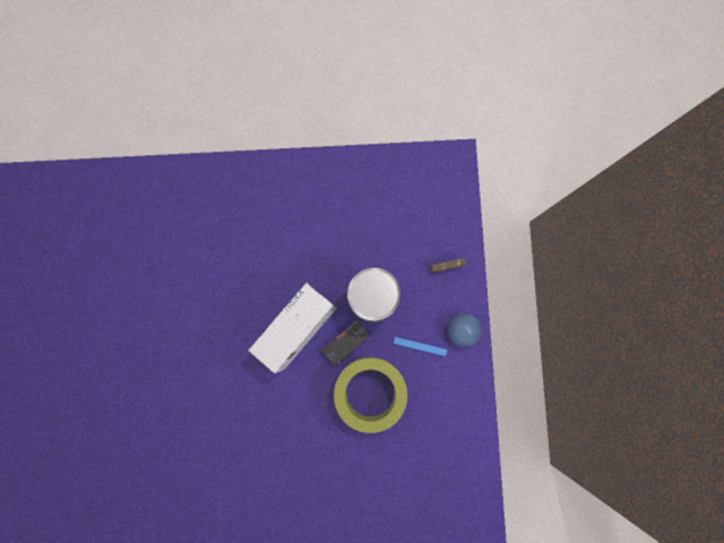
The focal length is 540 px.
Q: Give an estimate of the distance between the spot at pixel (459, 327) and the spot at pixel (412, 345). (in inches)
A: 3.4 in
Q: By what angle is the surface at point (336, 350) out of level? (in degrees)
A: 0 deg
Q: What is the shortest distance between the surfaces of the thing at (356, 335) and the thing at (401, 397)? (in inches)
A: 0.5 in
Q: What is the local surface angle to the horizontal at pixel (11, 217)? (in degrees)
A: 0 deg
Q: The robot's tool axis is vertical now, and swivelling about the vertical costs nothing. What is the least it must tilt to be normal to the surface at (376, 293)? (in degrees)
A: 0 deg
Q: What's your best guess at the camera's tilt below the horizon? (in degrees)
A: 83 deg
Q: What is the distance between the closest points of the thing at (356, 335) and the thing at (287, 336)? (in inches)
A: 1.0 in
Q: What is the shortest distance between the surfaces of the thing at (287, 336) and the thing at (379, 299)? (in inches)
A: 0.9 in
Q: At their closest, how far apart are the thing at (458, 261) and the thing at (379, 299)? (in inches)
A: 2.5 in
